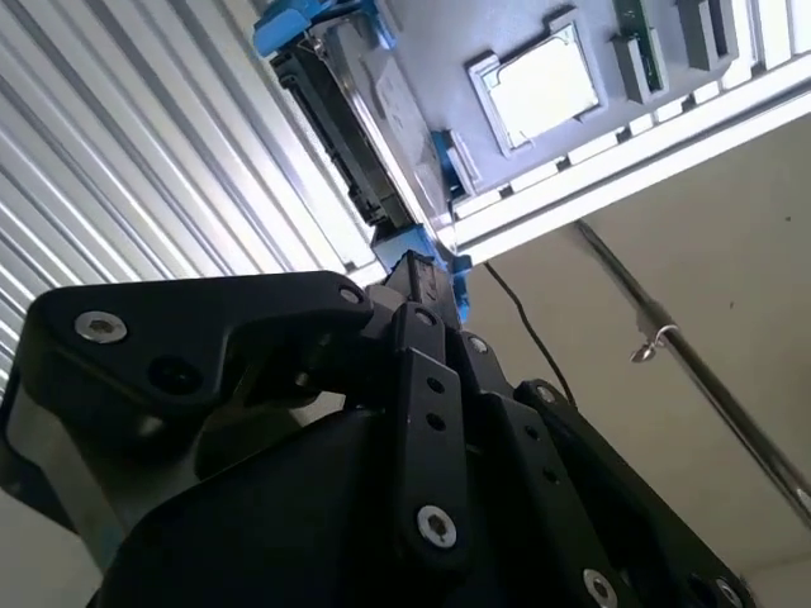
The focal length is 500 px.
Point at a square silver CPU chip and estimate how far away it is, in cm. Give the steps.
Pixel: (530, 94)
Edges: (484, 111), (587, 69)
Apparent span = √((587 − 484)² + (111 − 69)²) = 111 px
Actual span ≈ 5.9 cm
Depth = focal length × actual span / apparent span = 500 × 5.9 / 111 = 26.6 cm
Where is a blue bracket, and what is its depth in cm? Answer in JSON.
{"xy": [412, 240], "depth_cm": 17.5}
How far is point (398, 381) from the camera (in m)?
0.087
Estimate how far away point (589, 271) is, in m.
1.276
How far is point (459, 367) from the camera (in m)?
0.110
